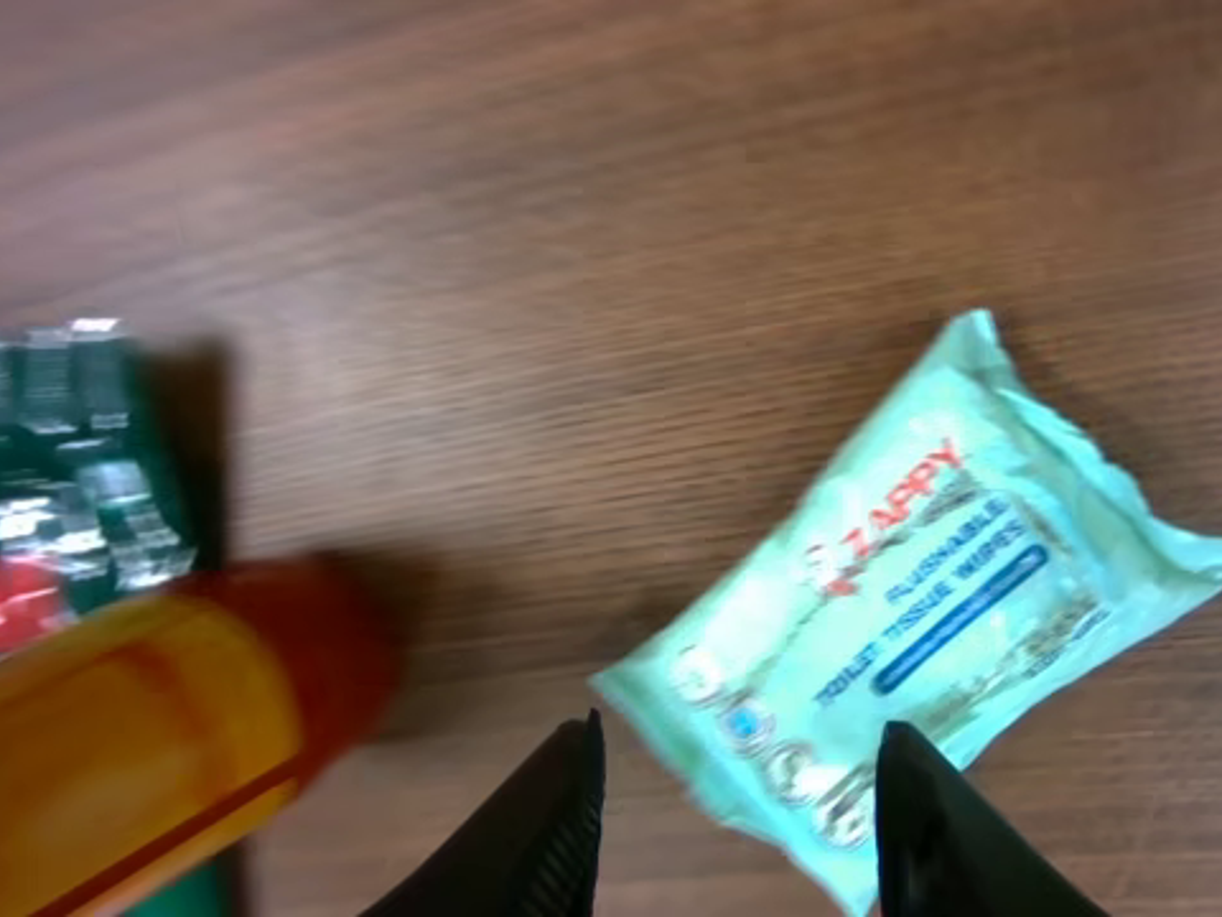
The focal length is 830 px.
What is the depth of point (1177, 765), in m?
0.202
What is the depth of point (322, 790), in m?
0.237
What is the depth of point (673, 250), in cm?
20.3
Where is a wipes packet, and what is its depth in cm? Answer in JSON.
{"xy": [968, 564], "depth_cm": 17.2}
